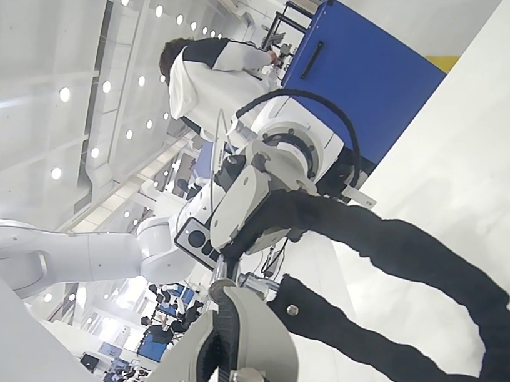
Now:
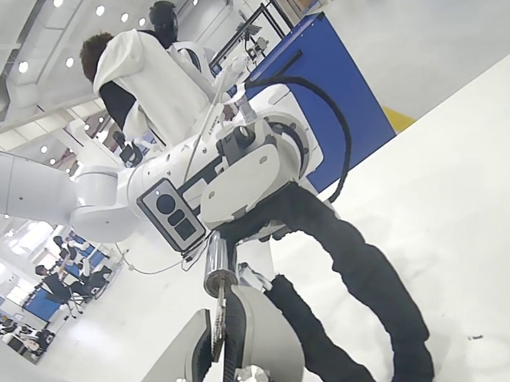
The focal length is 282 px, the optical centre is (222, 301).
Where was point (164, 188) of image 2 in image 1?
[192, 226]
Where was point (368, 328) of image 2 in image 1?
[447, 305]
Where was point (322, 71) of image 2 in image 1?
[348, 51]
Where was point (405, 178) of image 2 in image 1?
[458, 125]
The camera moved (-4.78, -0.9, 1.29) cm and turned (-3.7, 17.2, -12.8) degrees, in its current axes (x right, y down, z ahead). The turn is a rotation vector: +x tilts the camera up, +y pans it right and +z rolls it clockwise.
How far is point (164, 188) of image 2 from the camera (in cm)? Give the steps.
In image 1: (192, 226)
Lens distortion: small
With the camera's turn undone = (192, 226) rotated by (3.7, -17.2, 12.8) degrees = (122, 185)
Parallax in x = 122 - 164 = -42 px
Pixels from centre = 122 - 222 = -100 px
Depth = (focal length × move right - pixels from centre × move ahead) / parallax = (282 × (-4.78) - (-100) × 1.29) / (-42) = (-1347.96 - (-129)) / (-42) = -1218.96 / (-42) = 29.0 cm
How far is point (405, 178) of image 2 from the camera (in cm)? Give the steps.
In image 1: (458, 125)
Lens distortion: small
With the camera's turn undone = (458, 125) rotated by (3.7, -17.2, 12.8) degrees = (373, 175)
Parallax in x = 373 - 405 = -32 px
Pixels from centre = 373 - 222 = 151 px
Depth = (focal length × move right - pixels from centre × move ahead) / parallax = (282 × (-4.78) - 151 × 1.29) / (-32) = (-1347.96 - 194.79) / (-32) = -1542.75 / (-32) = 48.2 cm
